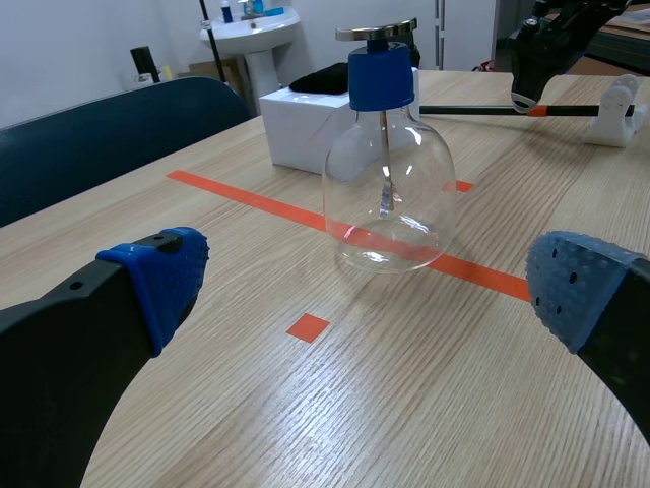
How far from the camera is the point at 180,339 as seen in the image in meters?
0.259

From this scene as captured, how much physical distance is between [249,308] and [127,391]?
88 mm

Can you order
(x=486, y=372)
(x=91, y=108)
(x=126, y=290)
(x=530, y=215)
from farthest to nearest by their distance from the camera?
1. (x=91, y=108)
2. (x=530, y=215)
3. (x=486, y=372)
4. (x=126, y=290)

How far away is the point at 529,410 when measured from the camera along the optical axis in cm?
19.0

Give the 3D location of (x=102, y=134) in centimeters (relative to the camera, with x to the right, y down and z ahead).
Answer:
(-30.8, -15.9, 53.9)

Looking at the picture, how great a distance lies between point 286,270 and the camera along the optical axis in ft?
1.001

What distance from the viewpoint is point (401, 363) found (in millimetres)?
222

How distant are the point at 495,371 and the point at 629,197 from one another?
226 millimetres

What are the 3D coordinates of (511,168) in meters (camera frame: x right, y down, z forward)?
(0.182, -0.083, 0.396)

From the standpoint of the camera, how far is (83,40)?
5.302ft

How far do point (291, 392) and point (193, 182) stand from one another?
33.0 cm

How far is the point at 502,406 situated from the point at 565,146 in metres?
0.337

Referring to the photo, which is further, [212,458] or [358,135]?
[358,135]

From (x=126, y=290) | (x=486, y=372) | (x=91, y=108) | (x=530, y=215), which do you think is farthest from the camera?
(x=91, y=108)

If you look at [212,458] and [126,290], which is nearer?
[126,290]

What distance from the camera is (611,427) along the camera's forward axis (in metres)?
0.178

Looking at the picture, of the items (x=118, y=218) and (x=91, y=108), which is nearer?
(x=118, y=218)

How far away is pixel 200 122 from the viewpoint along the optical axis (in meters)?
0.614

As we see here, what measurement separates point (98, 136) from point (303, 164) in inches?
11.91

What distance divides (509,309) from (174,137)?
0.527m

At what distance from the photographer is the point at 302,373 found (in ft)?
0.738

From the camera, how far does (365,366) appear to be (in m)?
0.223

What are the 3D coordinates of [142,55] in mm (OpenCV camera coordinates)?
(-765, -807, 1629)
